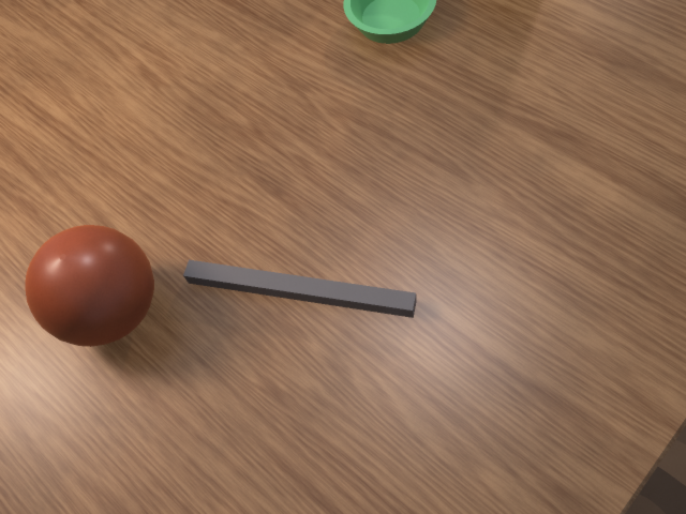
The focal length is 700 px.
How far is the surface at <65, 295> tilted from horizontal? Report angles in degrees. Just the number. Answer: 36
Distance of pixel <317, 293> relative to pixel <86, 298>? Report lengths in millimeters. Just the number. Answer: 122
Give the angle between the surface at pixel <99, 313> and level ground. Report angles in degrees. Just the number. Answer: 62
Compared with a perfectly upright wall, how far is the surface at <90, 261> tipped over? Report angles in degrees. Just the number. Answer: 67
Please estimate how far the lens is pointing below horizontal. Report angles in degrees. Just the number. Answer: 61
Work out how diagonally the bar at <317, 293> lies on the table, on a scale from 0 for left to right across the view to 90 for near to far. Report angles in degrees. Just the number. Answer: 13
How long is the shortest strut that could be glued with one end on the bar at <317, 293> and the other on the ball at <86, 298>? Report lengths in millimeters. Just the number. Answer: 18
